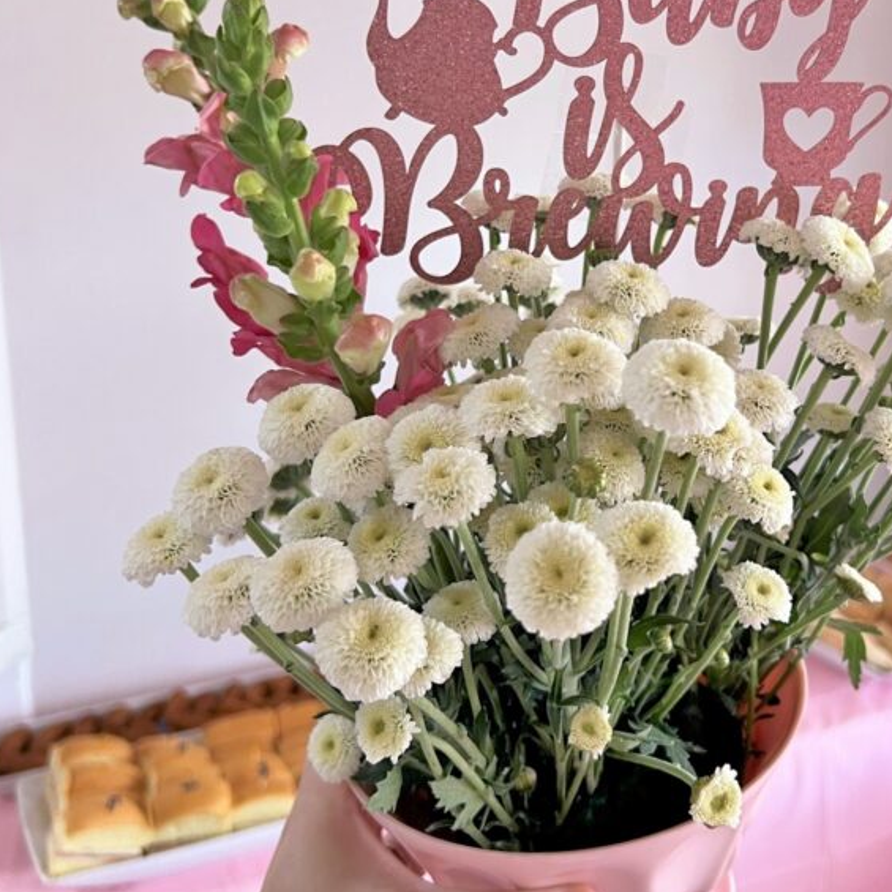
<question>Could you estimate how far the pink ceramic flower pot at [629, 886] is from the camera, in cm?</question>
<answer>Maybe 53.2 cm.</answer>
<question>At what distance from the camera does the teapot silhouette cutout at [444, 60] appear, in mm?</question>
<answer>Its depth is about 543 mm.</answer>
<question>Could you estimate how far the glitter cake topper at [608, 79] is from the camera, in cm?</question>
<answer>Approximately 55.0 cm.</answer>
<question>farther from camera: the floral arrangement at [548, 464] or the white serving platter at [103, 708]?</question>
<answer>The white serving platter sits farther back.</answer>
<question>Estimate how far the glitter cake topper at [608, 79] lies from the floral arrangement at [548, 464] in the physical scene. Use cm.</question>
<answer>My estimate is 13.0 cm.</answer>
